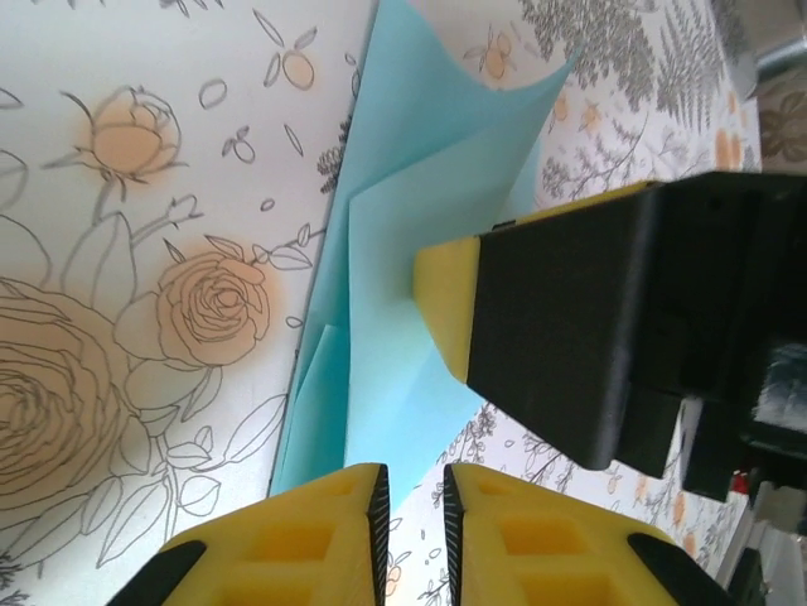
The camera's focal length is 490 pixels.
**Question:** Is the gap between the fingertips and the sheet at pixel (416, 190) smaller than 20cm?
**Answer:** Yes

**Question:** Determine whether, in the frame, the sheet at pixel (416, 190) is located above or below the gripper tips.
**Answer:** Above

